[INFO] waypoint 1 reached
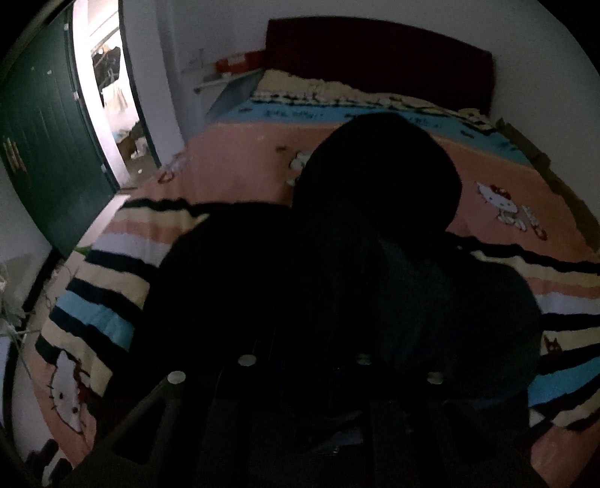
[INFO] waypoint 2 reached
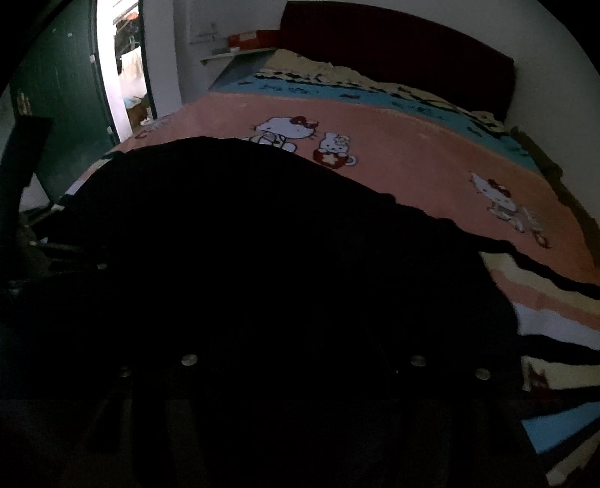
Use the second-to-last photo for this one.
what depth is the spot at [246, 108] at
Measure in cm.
96.4 centimetres
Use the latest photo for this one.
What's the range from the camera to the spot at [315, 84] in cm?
85.1 centimetres
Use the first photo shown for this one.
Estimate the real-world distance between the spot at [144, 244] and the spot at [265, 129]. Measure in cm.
59.7 centimetres
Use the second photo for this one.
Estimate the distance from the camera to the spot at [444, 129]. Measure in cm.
63.2 centimetres
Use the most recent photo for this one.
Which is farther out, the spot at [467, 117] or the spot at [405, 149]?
The spot at [467, 117]
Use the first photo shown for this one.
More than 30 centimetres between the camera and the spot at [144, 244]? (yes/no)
Yes
